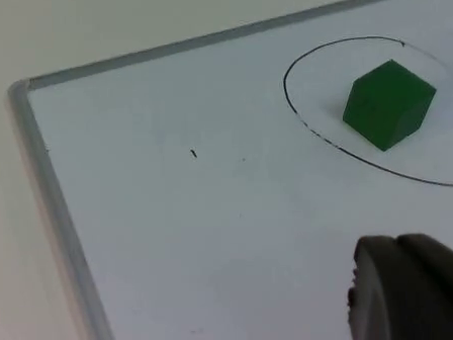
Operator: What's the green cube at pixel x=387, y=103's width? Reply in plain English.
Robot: A gripper closing on the green cube at pixel x=387, y=103 needs an opening of about 0.073 metres.
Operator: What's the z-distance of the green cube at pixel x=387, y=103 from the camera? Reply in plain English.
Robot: The picture puts the green cube at pixel x=387, y=103 at a depth of 0.528 metres.
